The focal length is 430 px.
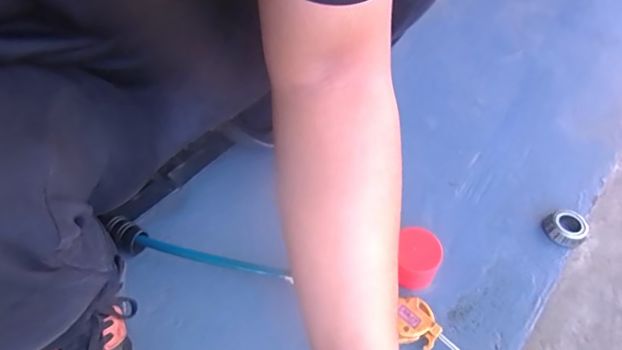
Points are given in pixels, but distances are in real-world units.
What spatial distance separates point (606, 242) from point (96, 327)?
66.4 centimetres

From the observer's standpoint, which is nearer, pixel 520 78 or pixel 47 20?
pixel 47 20

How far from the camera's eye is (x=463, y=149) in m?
0.722

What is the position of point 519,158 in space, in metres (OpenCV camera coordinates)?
(0.342, -0.027, 0.711)

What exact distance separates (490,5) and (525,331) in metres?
0.785

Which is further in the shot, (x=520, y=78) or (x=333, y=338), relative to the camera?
(x=520, y=78)

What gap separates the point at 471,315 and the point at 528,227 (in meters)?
0.170

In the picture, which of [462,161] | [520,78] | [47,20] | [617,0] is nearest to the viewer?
[47,20]

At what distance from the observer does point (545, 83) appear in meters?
0.823

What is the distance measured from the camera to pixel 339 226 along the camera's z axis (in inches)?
12.28

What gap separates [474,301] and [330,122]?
0.368 metres

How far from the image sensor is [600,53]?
0.912 meters

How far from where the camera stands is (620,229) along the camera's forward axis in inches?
24.76

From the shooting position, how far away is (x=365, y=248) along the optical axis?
31.1cm

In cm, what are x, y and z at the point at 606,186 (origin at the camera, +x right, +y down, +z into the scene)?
(46.2, 1.8, 67.7)

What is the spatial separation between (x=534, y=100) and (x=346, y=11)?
2.130ft

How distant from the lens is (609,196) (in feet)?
2.186

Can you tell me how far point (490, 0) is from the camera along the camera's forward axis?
104.1 cm

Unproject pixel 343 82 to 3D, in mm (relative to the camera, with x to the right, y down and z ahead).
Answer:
(23, -67, 312)

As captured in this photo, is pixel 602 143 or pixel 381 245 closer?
pixel 381 245

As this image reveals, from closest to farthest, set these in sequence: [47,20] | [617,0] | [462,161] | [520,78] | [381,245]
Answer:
[47,20] → [381,245] → [462,161] → [520,78] → [617,0]

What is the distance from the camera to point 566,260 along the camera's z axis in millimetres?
597

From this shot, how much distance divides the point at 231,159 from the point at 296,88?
393 mm
